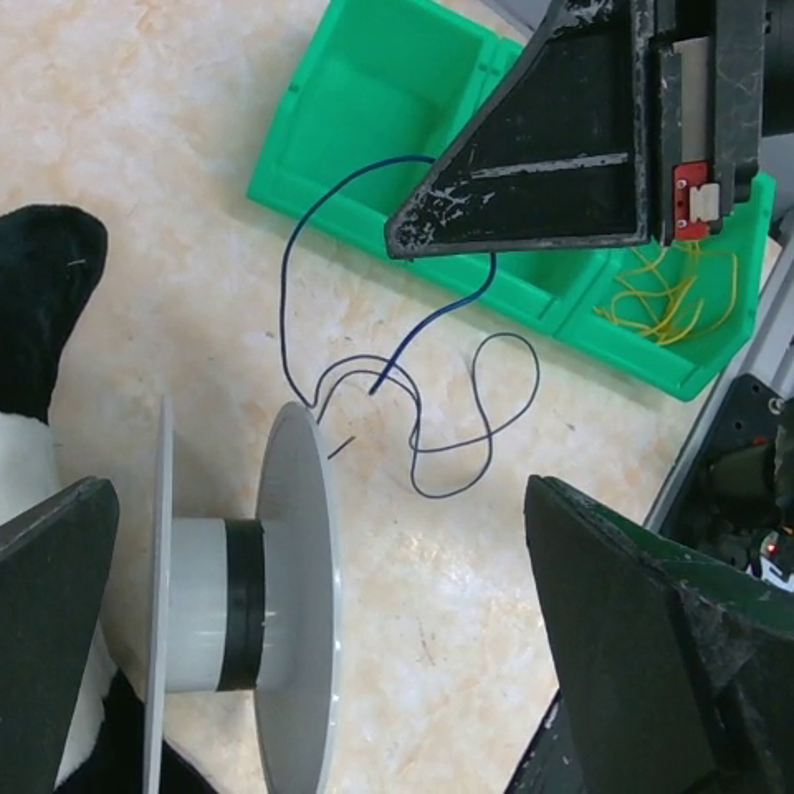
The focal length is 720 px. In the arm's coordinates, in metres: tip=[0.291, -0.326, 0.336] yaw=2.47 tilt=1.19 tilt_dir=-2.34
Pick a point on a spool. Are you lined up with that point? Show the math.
Spool: at (247, 571)
Where the gripper would land if lowered straight down: (230, 563)
Gap right in the image ≈ 0.007 m
Gap up in the image ≈ -0.004 m
Image right, in the arm's axes = (cos(yaw), sin(yaw)) = (cos(2.47), sin(2.47)) = (-0.783, 0.622)
Image up, in the arm's axes = (-sin(yaw), cos(yaw)) = (-0.622, -0.783)
Move = gap right * image right + gap up * image up = 0.007 * (-0.783, 0.622) + (-0.004) * (-0.622, -0.783) = (-0.003, 0.007) m
Target = tip + move = (0.291, -0.326) + (-0.003, 0.007) = (0.288, -0.319) m
Distance to move = sqrt((-0.003)^2 + 0.007^2) = 0.008 m
Lined up (within 0.02 m)? 0.008 < 0.02, so yes
